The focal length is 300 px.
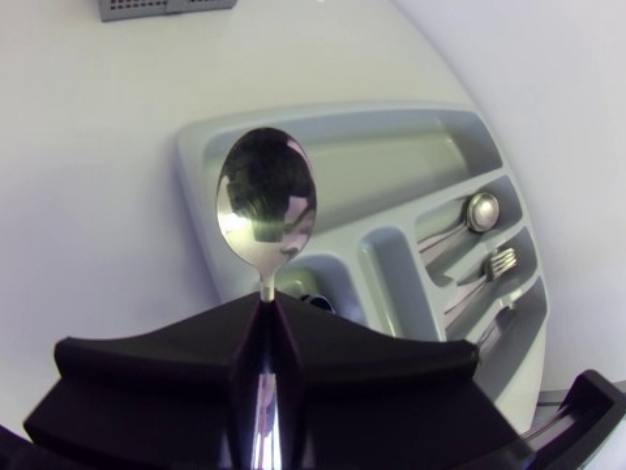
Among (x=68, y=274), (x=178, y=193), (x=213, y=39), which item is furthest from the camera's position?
(x=213, y=39)

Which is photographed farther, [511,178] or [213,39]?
[511,178]

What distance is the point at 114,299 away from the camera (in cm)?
13.3

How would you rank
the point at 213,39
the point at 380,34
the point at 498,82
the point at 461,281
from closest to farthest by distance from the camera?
1. the point at 213,39
2. the point at 461,281
3. the point at 380,34
4. the point at 498,82

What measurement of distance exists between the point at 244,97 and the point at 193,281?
0.481 feet

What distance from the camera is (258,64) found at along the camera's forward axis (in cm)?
23.0

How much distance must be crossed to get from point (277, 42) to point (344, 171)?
153 millimetres

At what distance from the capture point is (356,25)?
1.131 ft

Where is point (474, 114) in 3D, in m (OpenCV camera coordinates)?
(0.204, -0.143, 0.305)

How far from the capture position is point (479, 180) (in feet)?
0.824

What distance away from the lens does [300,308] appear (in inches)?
3.19

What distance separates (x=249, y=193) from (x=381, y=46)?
38.2 cm

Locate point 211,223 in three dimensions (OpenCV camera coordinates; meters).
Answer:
(-0.050, -0.005, 0.141)

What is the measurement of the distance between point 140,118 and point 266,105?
0.100 meters

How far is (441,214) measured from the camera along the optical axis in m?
0.287

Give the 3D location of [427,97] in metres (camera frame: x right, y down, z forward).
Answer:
(0.167, -0.189, 0.365)

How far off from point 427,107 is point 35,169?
0.315m

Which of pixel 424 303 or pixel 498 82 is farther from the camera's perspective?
pixel 498 82

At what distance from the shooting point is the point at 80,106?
143mm

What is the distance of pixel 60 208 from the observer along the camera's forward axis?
0.414 ft

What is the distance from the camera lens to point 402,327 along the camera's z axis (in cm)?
20.1

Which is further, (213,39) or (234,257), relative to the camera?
(213,39)

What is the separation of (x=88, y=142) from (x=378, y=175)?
9.12 inches
